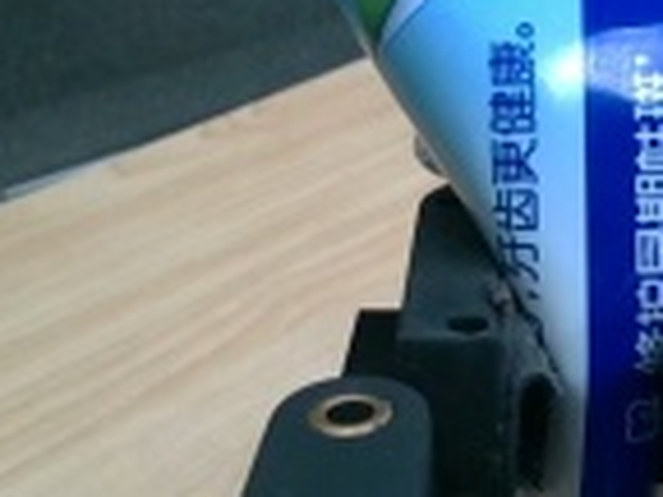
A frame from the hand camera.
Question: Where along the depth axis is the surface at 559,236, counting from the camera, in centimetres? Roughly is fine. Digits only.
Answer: 8

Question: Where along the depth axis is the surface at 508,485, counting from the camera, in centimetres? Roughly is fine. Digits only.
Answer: 8

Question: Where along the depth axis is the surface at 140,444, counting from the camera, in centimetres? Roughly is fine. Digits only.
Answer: 38

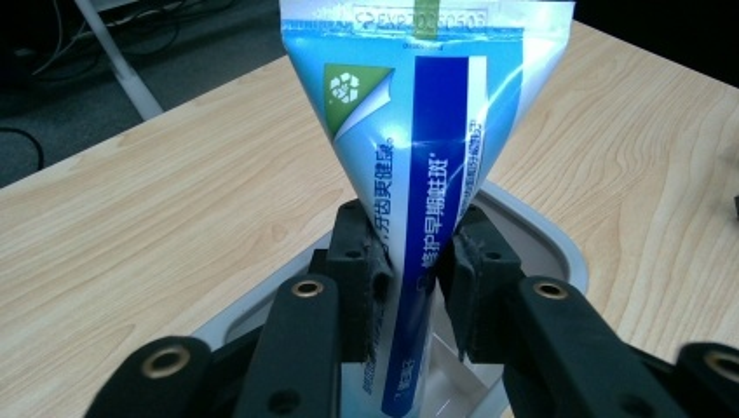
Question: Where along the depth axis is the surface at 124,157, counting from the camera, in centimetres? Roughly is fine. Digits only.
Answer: 31

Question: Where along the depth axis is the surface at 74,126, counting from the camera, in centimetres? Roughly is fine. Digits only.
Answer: 126

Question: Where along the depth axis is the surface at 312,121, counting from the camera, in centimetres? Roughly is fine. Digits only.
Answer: 33

